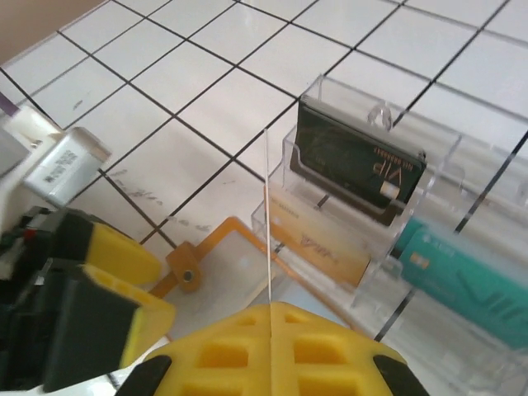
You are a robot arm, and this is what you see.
Should the jaws be shifted right to match up with the teal credit card at 473,280?
(A) Yes
(B) No
A
Going 3.4 centimeters along the direction the fingers point: short of the teal credit card at 473,280 still?
(A) Yes
(B) No
A
